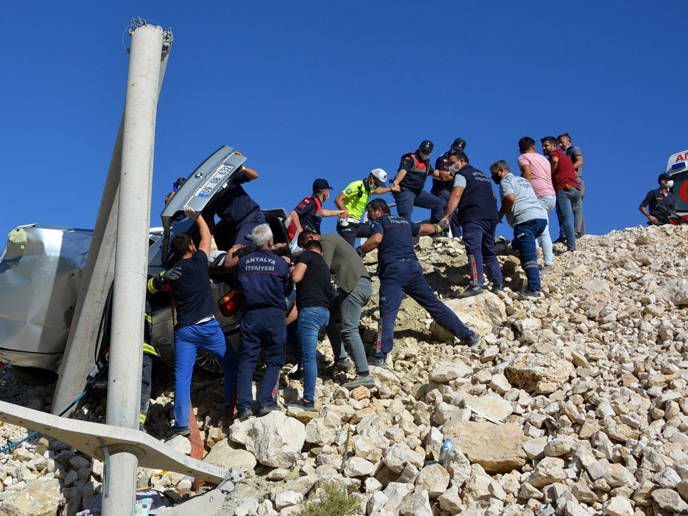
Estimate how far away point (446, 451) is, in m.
6.547
